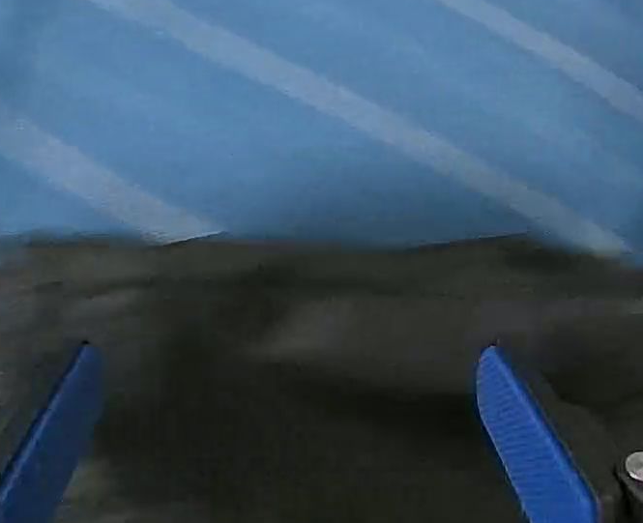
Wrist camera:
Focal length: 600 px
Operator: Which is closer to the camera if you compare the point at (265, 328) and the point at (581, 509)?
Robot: the point at (581, 509)
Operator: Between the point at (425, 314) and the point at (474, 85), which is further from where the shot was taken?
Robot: the point at (474, 85)
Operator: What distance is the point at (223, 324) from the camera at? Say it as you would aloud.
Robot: six inches
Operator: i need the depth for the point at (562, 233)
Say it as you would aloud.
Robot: seven inches
